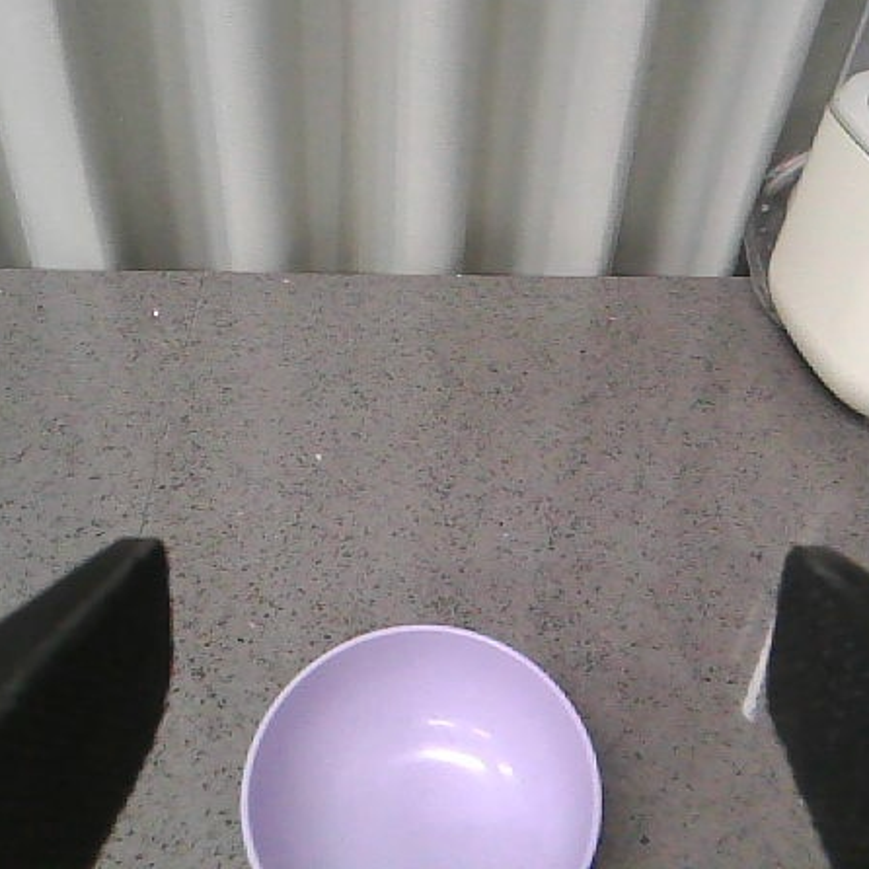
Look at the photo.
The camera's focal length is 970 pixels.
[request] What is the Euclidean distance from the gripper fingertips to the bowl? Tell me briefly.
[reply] Approximately 32.4 centimeters.
